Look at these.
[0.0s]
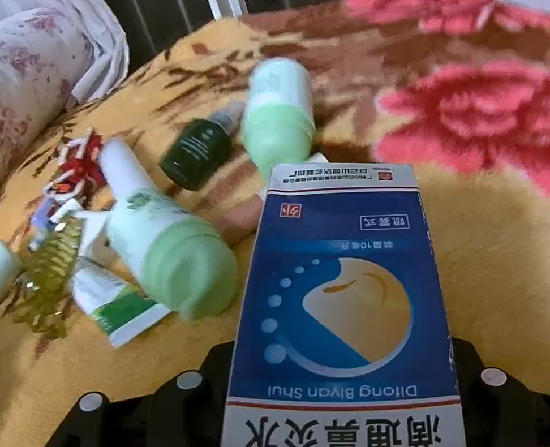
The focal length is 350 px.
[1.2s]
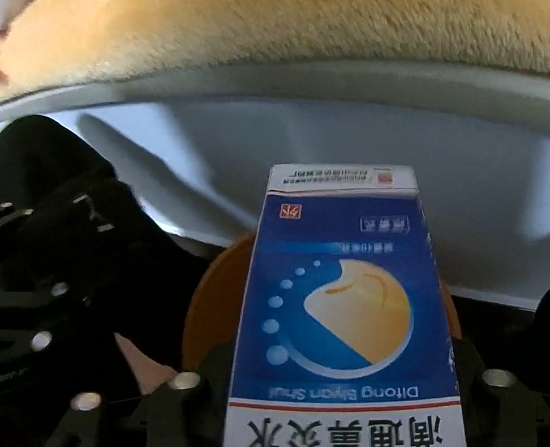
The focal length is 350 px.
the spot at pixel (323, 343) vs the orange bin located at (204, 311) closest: the spot at pixel (323, 343)
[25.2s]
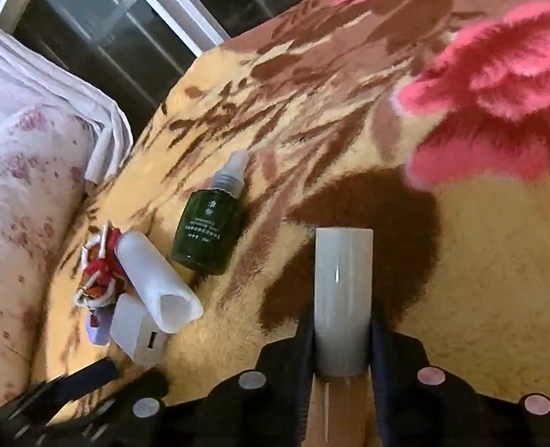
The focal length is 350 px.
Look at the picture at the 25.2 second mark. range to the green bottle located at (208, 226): 207 millimetres
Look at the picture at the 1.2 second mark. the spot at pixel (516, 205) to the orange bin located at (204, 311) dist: 276 millimetres
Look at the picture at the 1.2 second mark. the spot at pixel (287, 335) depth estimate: 79 millimetres
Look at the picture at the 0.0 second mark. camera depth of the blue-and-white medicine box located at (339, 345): 75 millimetres
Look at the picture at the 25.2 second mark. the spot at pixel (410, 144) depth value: 169 millimetres
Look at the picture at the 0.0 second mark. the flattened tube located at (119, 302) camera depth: 174 millimetres
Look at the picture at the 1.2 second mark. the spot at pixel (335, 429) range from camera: 61 millimetres
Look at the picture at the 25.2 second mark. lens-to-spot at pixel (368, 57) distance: 250 millimetres
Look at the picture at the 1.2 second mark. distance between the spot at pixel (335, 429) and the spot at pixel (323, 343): 21 millimetres
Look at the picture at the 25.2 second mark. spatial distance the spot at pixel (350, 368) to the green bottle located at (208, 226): 132 millimetres
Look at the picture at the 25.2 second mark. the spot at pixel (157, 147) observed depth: 454 millimetres
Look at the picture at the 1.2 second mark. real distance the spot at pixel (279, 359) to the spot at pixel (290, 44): 115 millimetres
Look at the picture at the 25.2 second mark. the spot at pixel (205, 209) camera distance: 213 millimetres
